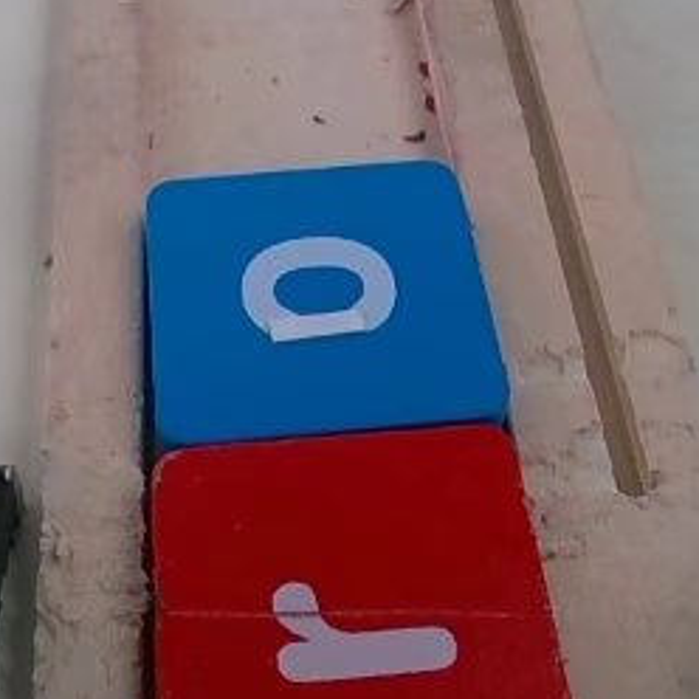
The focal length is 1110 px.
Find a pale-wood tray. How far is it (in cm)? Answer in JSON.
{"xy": [325, 83], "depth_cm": 12.8}
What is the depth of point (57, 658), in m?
0.089
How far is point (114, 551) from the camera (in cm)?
9.4
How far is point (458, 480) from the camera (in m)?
0.092
